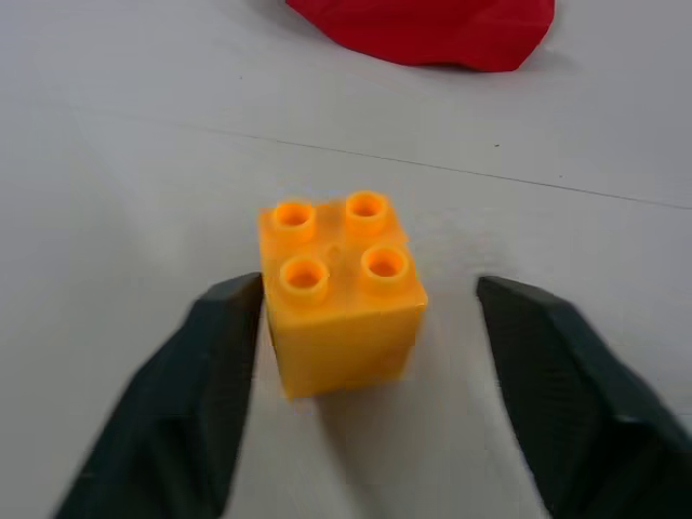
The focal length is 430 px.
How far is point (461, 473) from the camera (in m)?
0.092
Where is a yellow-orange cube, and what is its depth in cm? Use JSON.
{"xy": [340, 292], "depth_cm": 8.6}
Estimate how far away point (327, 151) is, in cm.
17.2
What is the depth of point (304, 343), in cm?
8.6
